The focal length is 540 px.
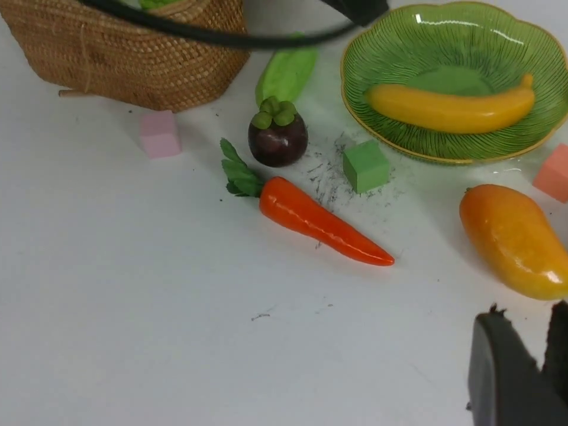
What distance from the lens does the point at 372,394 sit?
431mm

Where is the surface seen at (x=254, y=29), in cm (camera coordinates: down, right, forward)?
(-24.3, -3.9, 71.9)

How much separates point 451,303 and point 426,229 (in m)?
0.080

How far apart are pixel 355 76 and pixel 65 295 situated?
0.381 m

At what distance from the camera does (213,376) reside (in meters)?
0.453

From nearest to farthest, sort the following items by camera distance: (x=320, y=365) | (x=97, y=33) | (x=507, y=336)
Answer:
(x=507, y=336), (x=320, y=365), (x=97, y=33)

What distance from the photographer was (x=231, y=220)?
54.3 centimetres

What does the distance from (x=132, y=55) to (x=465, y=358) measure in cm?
43.4

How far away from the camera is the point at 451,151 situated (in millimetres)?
559

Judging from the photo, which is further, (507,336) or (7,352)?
(7,352)

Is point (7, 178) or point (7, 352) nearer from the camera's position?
point (7, 352)

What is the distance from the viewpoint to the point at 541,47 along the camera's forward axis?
0.602 metres

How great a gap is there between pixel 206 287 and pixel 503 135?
346 millimetres

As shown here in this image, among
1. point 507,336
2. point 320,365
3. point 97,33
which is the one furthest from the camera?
point 97,33

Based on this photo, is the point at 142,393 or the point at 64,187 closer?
the point at 142,393

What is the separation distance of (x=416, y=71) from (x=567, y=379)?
1.935 ft

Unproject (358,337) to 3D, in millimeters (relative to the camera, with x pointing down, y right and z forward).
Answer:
(108, 64, 460)

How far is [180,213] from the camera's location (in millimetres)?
554

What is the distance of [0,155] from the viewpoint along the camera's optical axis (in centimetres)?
62.6

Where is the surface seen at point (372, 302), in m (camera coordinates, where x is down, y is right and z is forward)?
(0.080, 0.080, 0.477)

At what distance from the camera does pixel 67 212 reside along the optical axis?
57.0cm

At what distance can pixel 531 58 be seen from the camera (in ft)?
1.988

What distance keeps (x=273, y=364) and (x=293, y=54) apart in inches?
13.61
